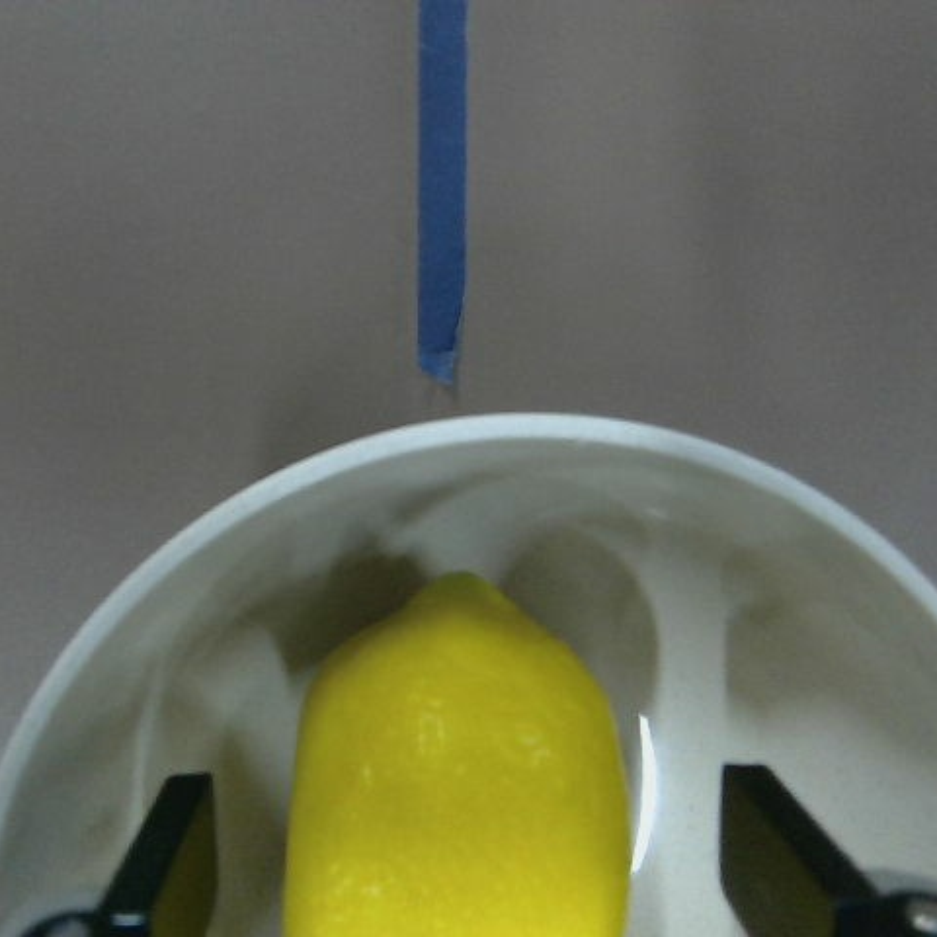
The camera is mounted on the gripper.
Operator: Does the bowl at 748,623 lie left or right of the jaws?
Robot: right
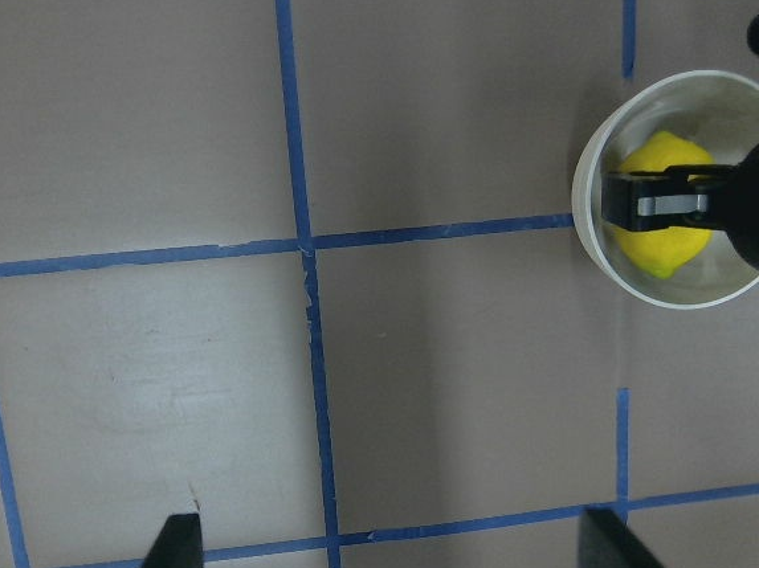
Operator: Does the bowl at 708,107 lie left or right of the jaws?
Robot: right
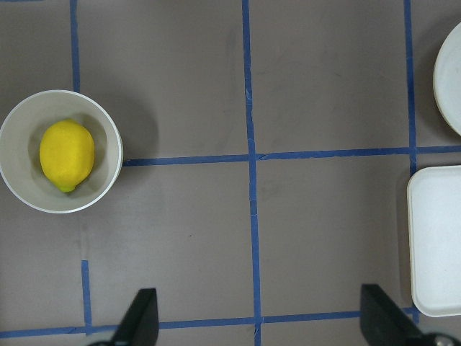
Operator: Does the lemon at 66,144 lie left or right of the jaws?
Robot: left
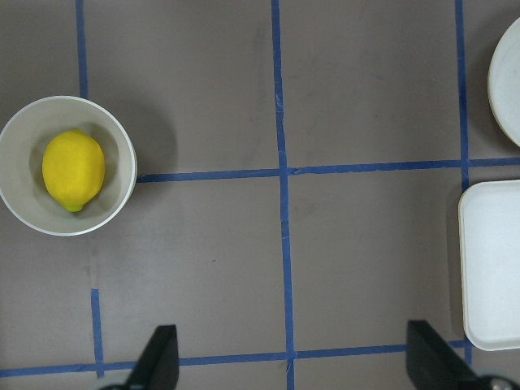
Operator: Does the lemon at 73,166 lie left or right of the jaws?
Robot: left
